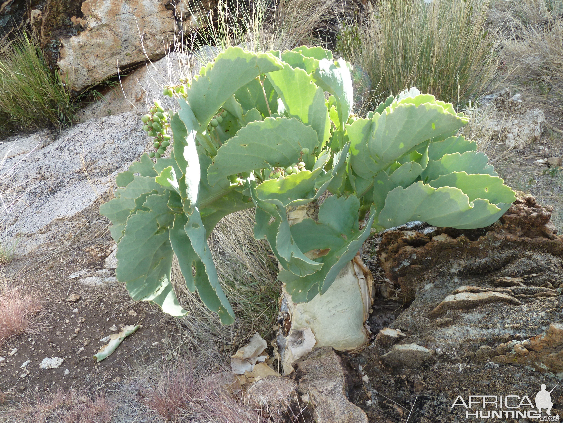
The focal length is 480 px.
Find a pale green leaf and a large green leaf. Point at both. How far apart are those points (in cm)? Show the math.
Pale green leaf: at (263, 148), depth ≈ 108.8 cm
Large green leaf: at (443, 205), depth ≈ 110.5 cm
Difference across the image ≈ 43.2 cm
Depth difference = 110.5 − 108.8 = 1.7 cm
Total distance = √(difference across the image² + depth difference²) = √(43.2² + 1.7²) = 43.2 cm
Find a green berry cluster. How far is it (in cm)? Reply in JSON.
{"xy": [157, 128], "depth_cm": 116.2}
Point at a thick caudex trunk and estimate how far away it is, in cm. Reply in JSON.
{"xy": [326, 312], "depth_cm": 131.6}
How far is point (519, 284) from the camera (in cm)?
117.9
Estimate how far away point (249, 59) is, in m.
1.019
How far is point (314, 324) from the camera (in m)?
1.332
